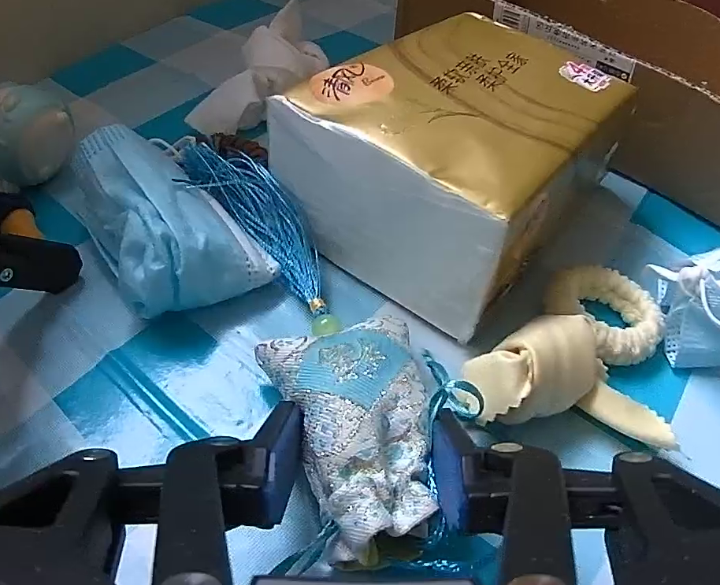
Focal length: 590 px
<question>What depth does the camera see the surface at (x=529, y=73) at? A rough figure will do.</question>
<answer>21 centimeters</answer>
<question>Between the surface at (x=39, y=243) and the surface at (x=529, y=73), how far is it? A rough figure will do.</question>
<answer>19 centimeters</answer>
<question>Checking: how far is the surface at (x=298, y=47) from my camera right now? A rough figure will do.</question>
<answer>29 centimeters</answer>
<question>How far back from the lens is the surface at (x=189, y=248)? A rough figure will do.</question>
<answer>18 centimeters</answer>
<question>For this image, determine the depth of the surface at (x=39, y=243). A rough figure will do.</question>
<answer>18 centimeters</answer>
